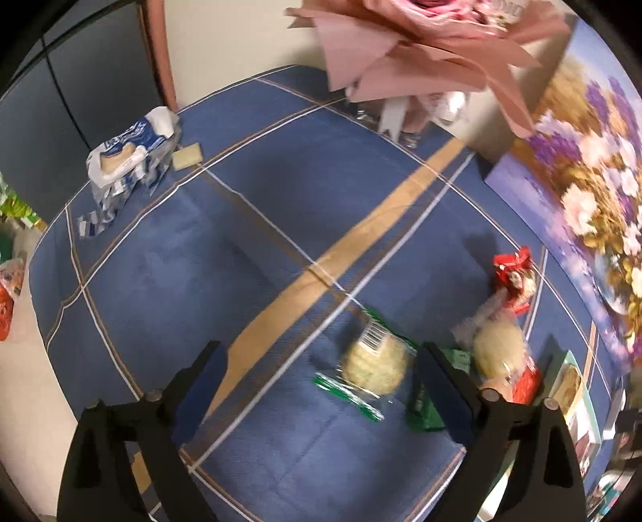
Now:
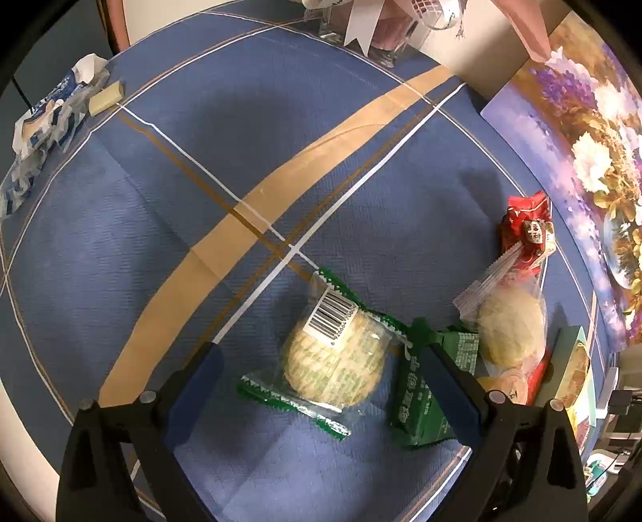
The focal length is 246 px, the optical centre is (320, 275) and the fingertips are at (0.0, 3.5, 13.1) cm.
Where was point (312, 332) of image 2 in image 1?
[363, 345]
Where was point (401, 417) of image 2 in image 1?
[417, 407]
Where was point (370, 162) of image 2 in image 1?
[399, 236]
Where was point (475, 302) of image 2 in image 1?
[468, 331]
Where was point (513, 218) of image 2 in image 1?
[499, 271]
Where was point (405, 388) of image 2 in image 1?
[419, 388]
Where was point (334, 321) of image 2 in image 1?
[376, 339]
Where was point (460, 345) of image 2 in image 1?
[455, 358]
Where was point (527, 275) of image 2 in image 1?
[510, 312]
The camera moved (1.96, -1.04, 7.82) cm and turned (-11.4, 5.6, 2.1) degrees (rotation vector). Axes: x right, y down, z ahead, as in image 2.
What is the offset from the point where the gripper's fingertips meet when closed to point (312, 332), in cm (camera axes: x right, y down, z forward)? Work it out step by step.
In image 1: (363, 345)
Lens distortion: small
Corrected for the turn = (363, 345) rotated by (11.4, -5.6, -2.1) degrees = (339, 293)
Disparity in y = 293 - 332 = -39 px
Pixels from centre = 293 - 275 = 18 px
Depth = (focal length * move down - pixels from centre * move ahead) / disparity = (246 * (-1.04) - 18 * 7.82) / (-39) = (-255.84 - 140.76) / (-39) = -396.6 / (-39) = 10.2 cm
Right of the camera = (x - centre x) * depth / focal length = (312 - 320) * 10.2 / 246 = -0.3 cm
Down from the camera = (y - centre y) * depth / focal length = (332 - 275) * 10.2 / 246 = 2.4 cm
From the fingertips = (right, down, depth) - fingertips = (-0.3, 2.4, 10.2) - (0.0, 3.5, 13.1) = (-0.3, -1.1, -2.9) cm
Between the fingers? maybe
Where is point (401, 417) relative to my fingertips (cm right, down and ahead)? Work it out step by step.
In image 1: (417, 407)
Lens distortion: too large to triangulate
Depth ~ 11.9 cm
Right of the camera ~ 4.7 cm
Down from the camera ~ 8.1 cm
From the fingertips = (right, down, depth) - fingertips = (4.7, 8.1, 11.9) - (0.0, 3.5, 13.1) = (4.7, 4.6, -1.2) cm
Between the fingers? no
